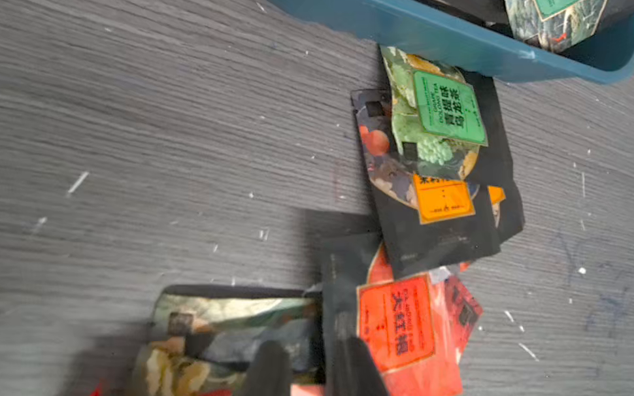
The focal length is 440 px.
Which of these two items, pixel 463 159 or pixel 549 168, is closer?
pixel 463 159

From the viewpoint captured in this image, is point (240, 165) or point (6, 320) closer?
point (6, 320)

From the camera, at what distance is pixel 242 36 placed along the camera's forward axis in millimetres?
194

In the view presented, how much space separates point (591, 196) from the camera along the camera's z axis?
33.4 centimetres

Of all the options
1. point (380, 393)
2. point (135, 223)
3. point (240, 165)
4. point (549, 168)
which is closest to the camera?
point (380, 393)

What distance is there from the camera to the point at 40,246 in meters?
0.158

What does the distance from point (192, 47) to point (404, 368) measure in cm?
17.0

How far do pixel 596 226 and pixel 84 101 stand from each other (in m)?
0.345

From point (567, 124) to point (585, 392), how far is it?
16.9 centimetres

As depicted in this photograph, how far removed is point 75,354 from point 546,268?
0.904 ft

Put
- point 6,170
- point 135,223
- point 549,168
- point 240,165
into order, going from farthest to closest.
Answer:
point 549,168
point 240,165
point 135,223
point 6,170

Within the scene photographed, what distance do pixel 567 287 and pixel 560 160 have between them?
0.263 ft

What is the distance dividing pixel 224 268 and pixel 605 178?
0.993 ft

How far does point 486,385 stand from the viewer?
27.7 cm

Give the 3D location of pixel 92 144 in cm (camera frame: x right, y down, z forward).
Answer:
(-8.6, -2.0, 16.4)

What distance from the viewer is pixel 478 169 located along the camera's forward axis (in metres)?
0.251

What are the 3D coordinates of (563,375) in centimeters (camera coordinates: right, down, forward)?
(15.8, 10.3, 31.2)

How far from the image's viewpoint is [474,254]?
242 mm

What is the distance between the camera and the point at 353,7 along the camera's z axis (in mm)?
163

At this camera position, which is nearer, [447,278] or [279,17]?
[279,17]

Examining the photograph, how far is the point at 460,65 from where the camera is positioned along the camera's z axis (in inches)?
9.80

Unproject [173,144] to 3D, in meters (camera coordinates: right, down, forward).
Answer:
(-0.060, -0.022, 0.180)

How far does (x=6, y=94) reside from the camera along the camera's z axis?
14.9 cm
